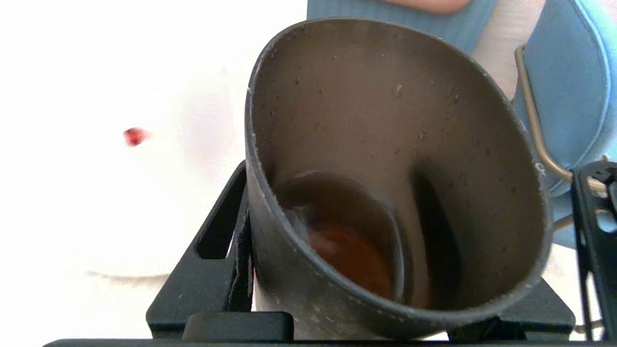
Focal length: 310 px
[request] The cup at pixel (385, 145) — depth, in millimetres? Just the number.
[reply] 122
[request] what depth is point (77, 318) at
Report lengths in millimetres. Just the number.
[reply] 201
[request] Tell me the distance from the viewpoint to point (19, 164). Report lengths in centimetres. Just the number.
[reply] 12.4
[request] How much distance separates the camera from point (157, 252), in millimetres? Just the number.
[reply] 185
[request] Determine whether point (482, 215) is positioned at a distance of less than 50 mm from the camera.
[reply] No
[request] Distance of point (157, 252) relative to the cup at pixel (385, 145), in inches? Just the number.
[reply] 5.8
